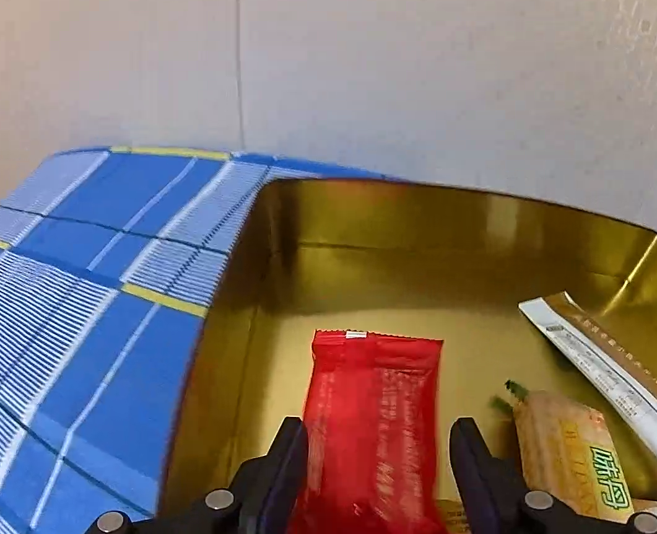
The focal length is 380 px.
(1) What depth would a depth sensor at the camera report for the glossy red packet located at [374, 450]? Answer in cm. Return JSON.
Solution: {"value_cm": 11.3}
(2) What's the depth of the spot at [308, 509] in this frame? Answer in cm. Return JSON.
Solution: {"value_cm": 10.0}
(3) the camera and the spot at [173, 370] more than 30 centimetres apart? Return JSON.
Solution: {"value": false}
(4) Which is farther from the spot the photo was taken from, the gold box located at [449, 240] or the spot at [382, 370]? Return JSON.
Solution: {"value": "gold box located at [449, 240]"}
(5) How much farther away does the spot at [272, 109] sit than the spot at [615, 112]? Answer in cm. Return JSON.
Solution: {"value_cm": 10.7}
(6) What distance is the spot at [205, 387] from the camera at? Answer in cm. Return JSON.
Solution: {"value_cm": 13.2}
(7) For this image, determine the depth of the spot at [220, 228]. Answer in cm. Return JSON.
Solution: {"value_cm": 26.2}
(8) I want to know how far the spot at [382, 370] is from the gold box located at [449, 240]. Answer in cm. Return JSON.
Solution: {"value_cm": 12.2}
